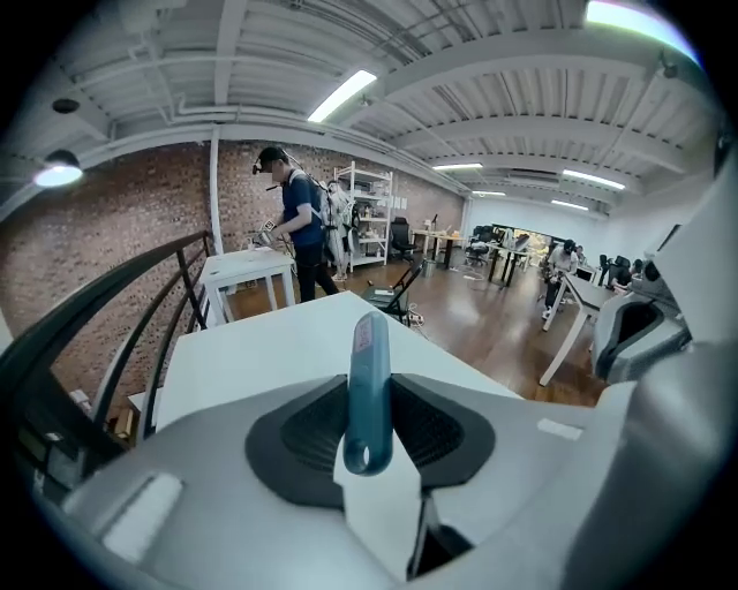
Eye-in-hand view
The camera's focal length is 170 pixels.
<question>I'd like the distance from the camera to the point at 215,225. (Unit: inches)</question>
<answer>About 74.7 inches.</answer>
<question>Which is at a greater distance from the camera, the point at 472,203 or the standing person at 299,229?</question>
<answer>The point at 472,203.</answer>
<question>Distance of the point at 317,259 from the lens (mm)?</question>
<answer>About 1477 millimeters.</answer>
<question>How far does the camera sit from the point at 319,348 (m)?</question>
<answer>About 0.390 meters.</answer>
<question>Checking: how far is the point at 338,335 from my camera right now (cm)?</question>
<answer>About 43.5 centimeters.</answer>
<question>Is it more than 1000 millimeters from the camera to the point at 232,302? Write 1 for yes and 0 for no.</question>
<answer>1</answer>
